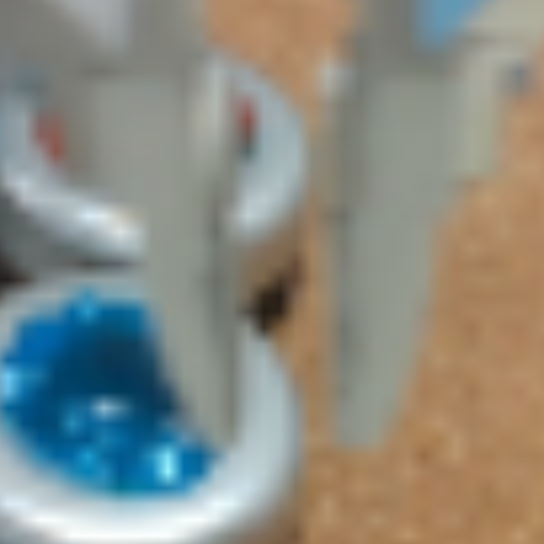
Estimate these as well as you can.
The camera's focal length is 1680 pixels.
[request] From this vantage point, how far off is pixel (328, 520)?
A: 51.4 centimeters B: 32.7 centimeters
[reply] B
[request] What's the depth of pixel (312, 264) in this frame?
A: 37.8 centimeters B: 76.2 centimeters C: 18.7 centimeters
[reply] A
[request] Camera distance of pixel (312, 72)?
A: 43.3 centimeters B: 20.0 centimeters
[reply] A
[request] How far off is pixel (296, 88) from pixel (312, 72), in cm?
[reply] 0.9 centimeters
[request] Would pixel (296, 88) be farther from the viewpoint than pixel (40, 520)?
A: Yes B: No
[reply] A
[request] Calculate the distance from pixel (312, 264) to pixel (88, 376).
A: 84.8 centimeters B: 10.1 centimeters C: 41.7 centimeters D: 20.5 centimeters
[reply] B
